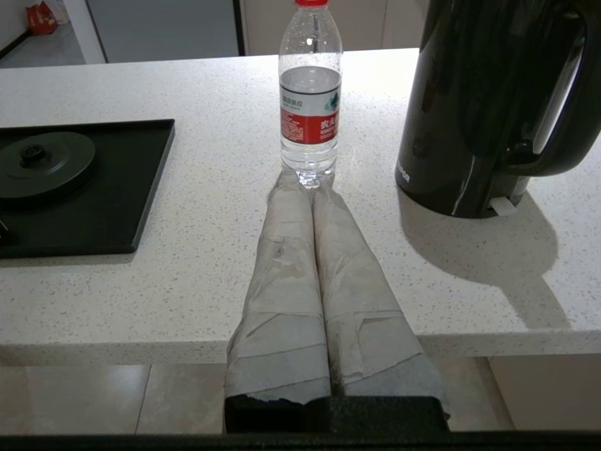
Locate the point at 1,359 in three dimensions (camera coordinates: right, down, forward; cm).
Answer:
(-26.1, 11.7, 33.0)

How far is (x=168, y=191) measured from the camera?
45.2cm

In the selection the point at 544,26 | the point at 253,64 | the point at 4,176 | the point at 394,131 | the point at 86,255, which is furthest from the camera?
the point at 253,64

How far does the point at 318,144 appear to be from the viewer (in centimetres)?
41.8

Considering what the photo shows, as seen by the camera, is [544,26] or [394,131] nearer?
[544,26]

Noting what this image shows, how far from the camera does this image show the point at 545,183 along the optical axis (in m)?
0.46

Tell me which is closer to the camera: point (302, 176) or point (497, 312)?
point (497, 312)

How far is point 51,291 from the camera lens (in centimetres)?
35.5

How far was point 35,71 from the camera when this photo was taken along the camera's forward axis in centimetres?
68.4

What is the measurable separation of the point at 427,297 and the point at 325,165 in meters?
0.18

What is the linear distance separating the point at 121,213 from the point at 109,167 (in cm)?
9.3

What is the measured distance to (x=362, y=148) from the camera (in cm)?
51.0

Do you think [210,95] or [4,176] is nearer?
[4,176]

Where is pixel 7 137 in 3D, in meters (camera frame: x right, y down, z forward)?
(-0.410, -0.123, 0.529)

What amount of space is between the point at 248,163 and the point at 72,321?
0.26 m

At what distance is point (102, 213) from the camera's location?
1.385ft

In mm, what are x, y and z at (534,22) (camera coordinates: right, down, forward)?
(164, -143, 290)

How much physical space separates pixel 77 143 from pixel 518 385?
3.518 feet

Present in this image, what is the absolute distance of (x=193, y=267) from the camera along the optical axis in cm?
37.5

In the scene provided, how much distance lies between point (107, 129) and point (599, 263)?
1.929ft

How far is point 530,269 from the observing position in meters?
0.38

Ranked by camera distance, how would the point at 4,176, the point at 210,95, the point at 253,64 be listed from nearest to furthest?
1. the point at 4,176
2. the point at 210,95
3. the point at 253,64

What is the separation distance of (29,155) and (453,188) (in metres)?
0.47
